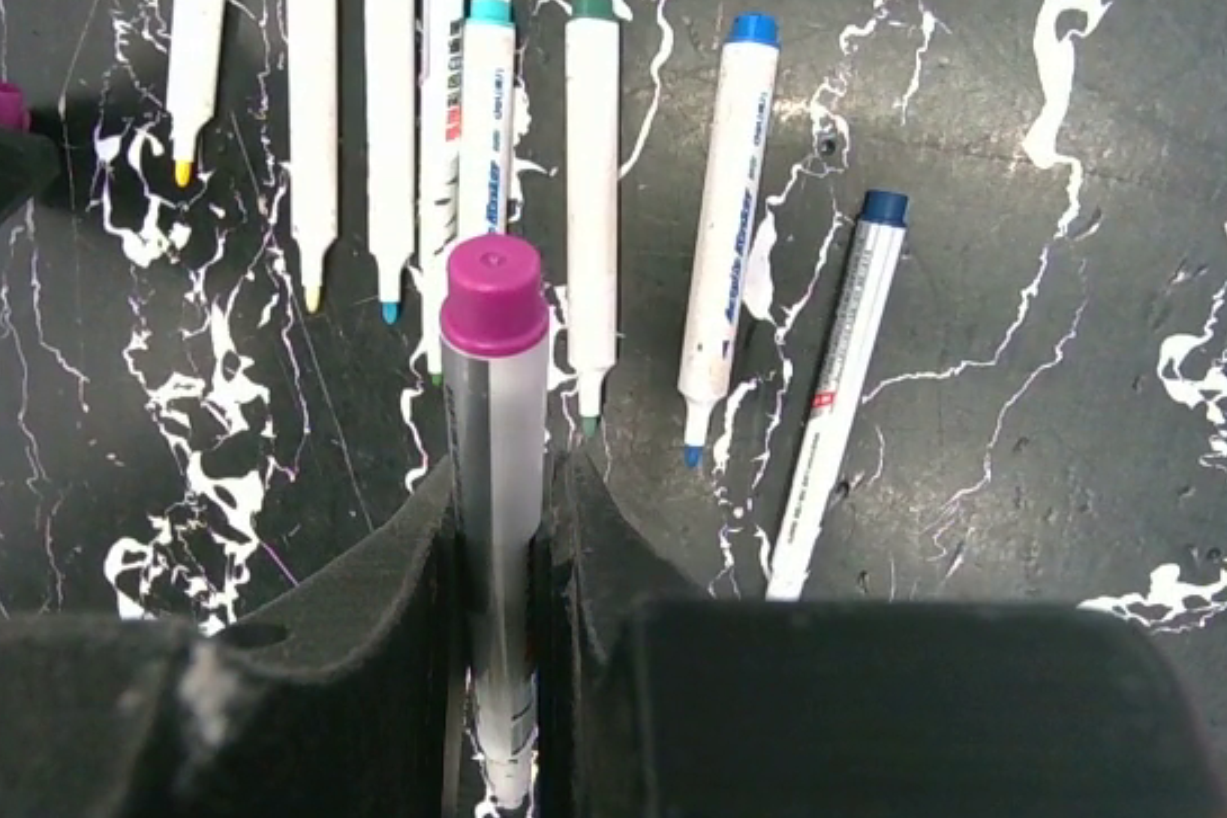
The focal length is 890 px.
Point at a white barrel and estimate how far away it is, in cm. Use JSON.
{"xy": [750, 52], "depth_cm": 20.4}
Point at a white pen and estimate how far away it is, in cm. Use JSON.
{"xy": [881, 228], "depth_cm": 20.5}
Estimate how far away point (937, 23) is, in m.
0.202
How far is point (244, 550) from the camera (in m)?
0.281
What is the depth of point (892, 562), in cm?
23.0
